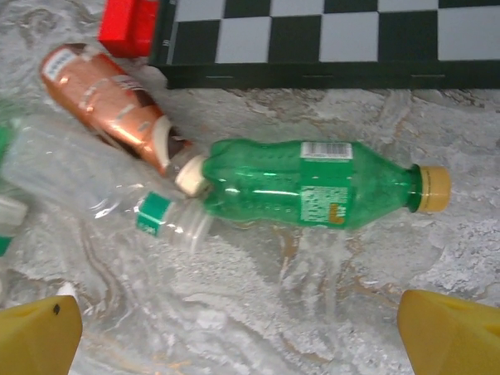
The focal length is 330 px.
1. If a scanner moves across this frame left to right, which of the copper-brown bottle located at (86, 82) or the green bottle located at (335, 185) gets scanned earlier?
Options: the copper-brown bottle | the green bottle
the copper-brown bottle
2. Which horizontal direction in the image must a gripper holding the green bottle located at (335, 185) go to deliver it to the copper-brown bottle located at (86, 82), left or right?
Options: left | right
left
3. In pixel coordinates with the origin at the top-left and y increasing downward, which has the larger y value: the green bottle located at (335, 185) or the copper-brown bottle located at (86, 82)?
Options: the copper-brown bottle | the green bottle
the green bottle
